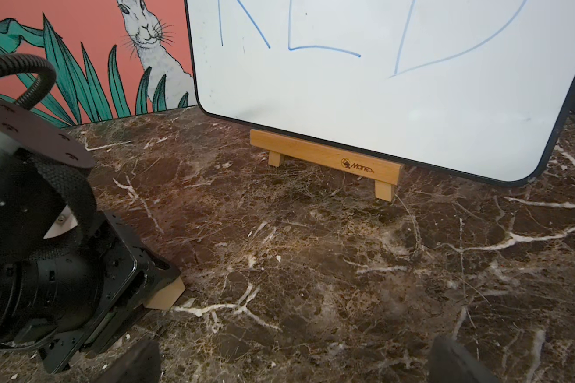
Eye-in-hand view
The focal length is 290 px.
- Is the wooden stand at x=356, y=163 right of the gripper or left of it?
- Right
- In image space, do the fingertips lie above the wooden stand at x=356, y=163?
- Nope
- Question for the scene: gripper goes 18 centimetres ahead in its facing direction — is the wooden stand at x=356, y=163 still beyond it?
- Yep
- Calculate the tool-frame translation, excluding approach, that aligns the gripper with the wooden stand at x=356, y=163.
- 7.0 centimetres right, 3.6 centimetres down
